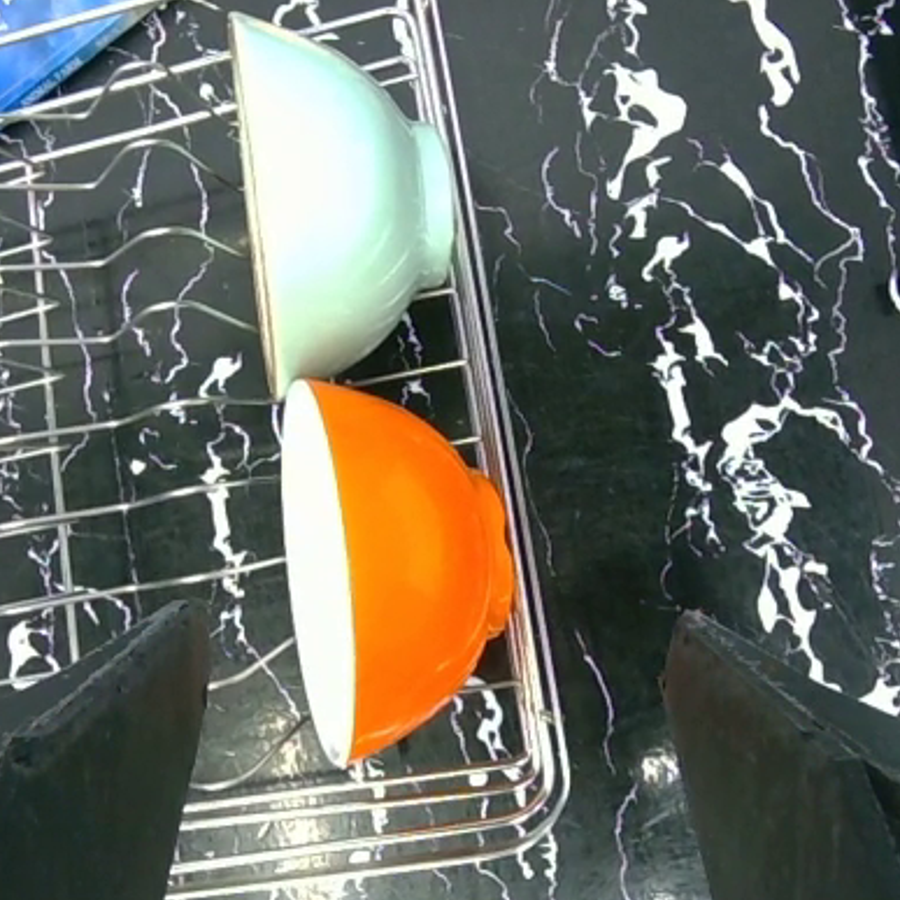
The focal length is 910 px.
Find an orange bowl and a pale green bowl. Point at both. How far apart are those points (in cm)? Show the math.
Orange bowl: pixel (396, 531), depth ~ 24.0 cm
Pale green bowl: pixel (350, 198), depth ~ 26.1 cm
Offset across the image ~ 9.6 cm
Depth offset = 26.1 - 24.0 = 2.1 cm
Total distance = sqrt(offset across the image**2 + depth offset**2) = sqrt(9.6**2 + 2.1**2) = 9.8 cm
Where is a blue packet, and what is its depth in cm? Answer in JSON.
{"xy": [3, 77], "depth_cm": 41.8}
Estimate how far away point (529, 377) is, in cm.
36.4
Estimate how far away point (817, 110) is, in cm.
35.6
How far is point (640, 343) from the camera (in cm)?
35.7
